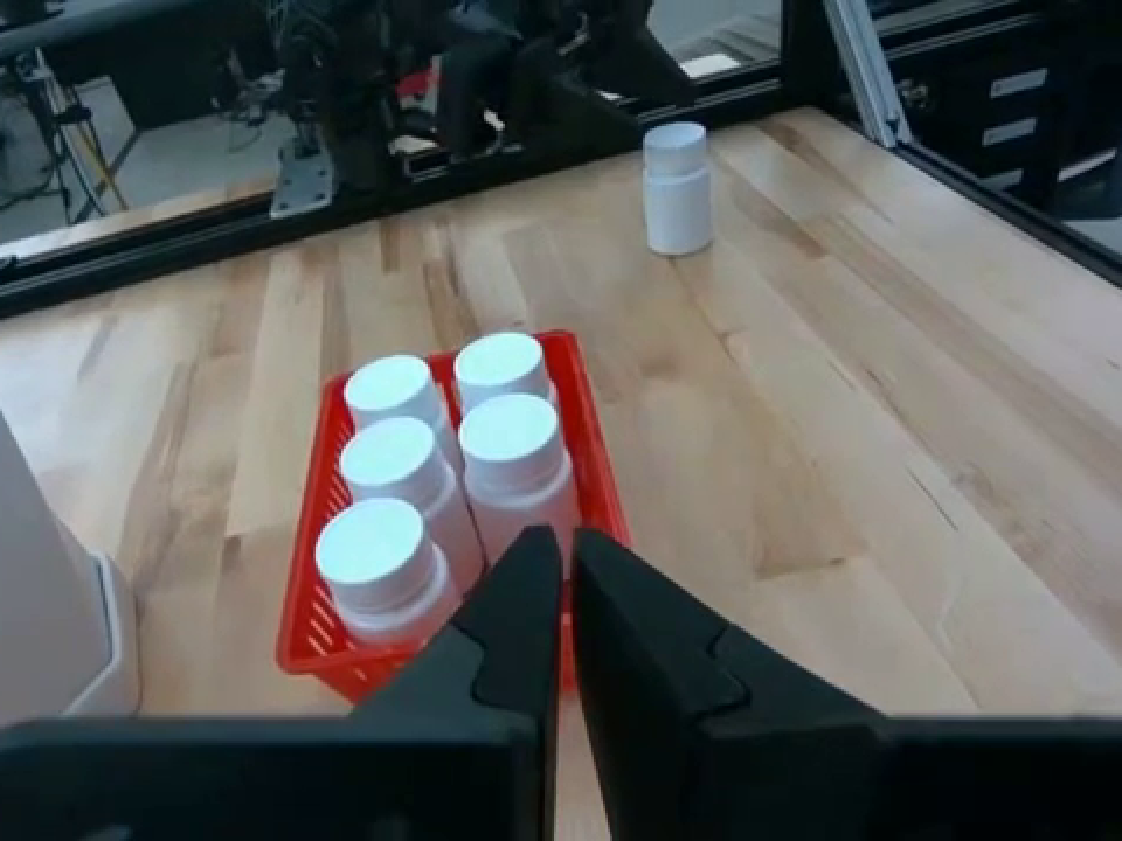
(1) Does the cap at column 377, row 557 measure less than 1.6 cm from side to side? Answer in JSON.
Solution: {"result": false}
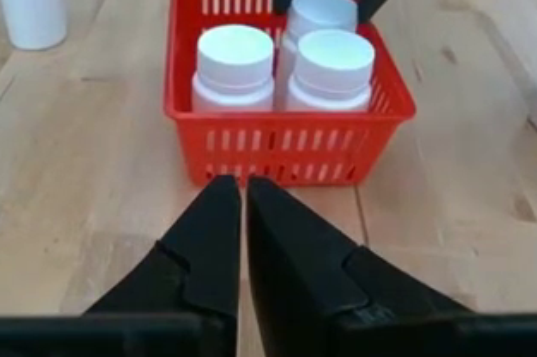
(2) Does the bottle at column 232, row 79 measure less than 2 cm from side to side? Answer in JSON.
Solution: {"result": false}
